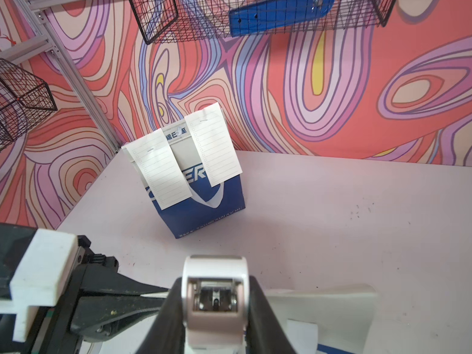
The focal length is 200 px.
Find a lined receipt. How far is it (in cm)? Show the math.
Location: (206, 123)
Edges: (201, 110), (228, 178)
Size in pixels = √((228 − 201)² + (178 − 110)²) = 73 px
True size ≈ 13.9 cm
Distance = focal length × true size ÷ size in pixels = 200 × 13.9 ÷ 73 = 38.1 cm
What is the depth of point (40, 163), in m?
0.62
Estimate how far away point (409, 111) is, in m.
0.48
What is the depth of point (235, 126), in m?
0.67
